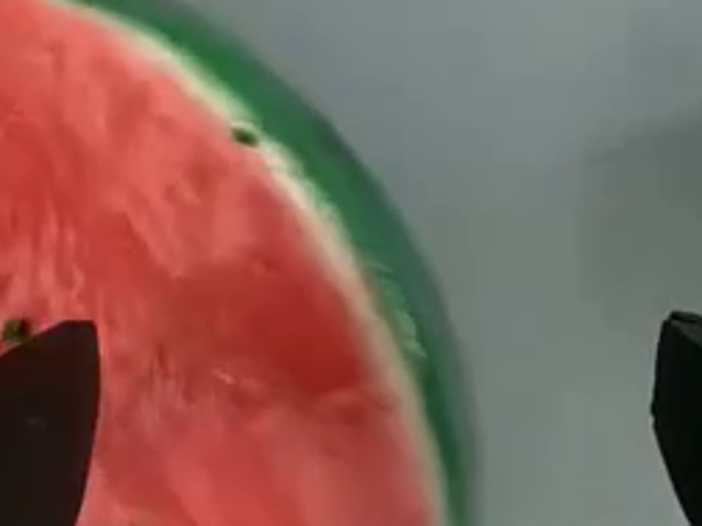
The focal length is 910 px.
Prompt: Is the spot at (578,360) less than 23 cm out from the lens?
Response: Yep.

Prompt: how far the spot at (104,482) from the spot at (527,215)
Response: 75 mm.

